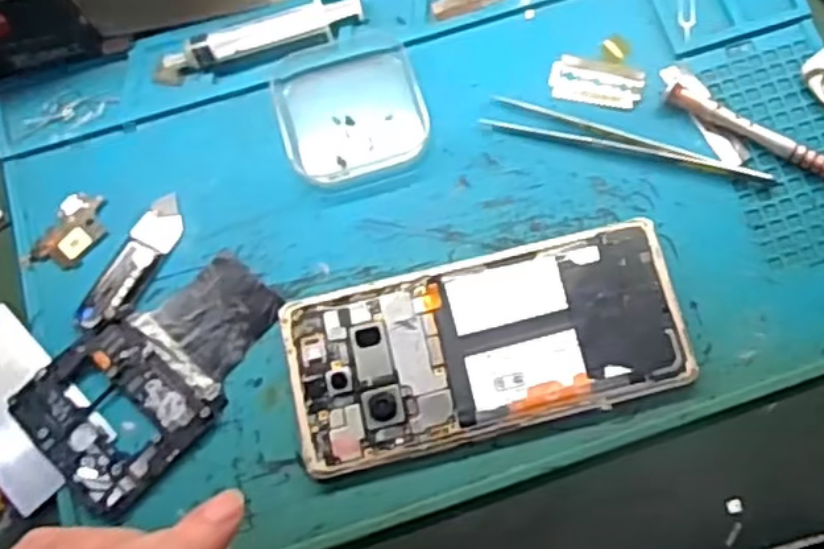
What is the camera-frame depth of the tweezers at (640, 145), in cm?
37.6
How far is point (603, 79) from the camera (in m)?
0.382
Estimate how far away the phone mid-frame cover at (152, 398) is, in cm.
33.9
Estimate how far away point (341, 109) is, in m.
0.369
